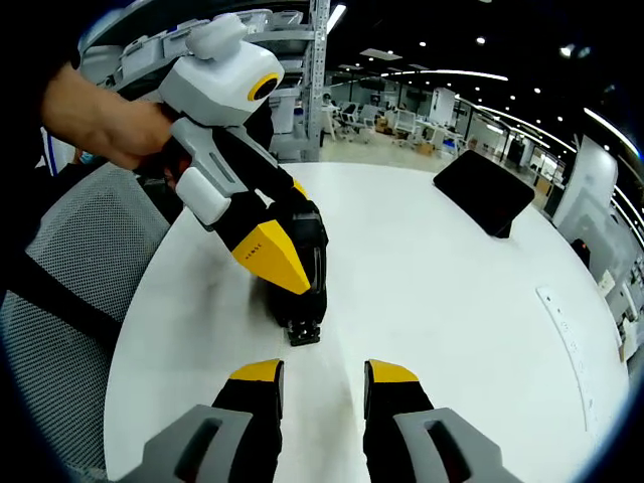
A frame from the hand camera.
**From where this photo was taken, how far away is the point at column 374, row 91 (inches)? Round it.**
roughly 155 in

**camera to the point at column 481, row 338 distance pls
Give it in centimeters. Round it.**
roughly 17 cm

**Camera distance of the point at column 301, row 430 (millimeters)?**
roughly 113 mm

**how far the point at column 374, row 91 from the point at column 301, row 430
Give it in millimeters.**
roughly 5779 mm

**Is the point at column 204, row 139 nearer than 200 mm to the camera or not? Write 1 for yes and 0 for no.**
1

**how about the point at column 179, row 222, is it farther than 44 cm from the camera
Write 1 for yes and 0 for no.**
0

